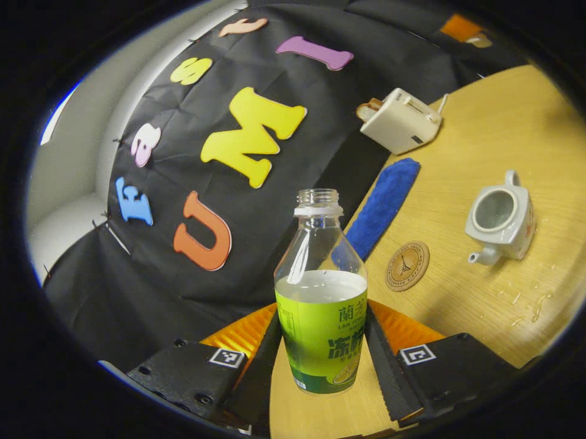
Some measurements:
As far as I can tell, the surface at (444,108) is 345mm from the camera.
The distance from the camera to the surface at (218,285) comes out to 688mm.
Seen from the camera, the surface at (314,271) lies at a depth of 99mm.
The distance separating the surface at (219,130) and the surface at (444,108) is roughly 728mm.
Measured point to point, the surface at (310,156) and the surface at (434,142) are 356mm apart.
